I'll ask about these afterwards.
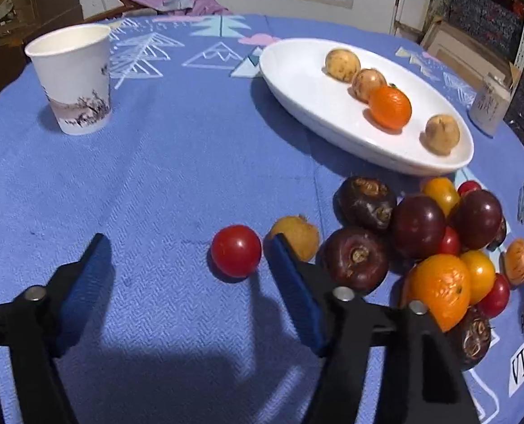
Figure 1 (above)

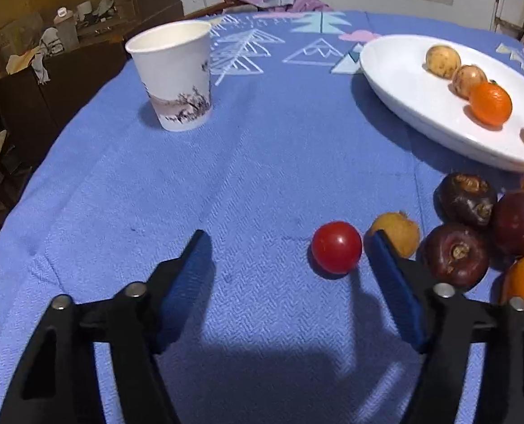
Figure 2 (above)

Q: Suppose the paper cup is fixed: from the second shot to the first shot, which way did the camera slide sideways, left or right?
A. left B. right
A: B
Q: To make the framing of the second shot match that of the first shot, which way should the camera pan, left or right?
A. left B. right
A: B
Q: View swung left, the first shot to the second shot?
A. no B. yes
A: B
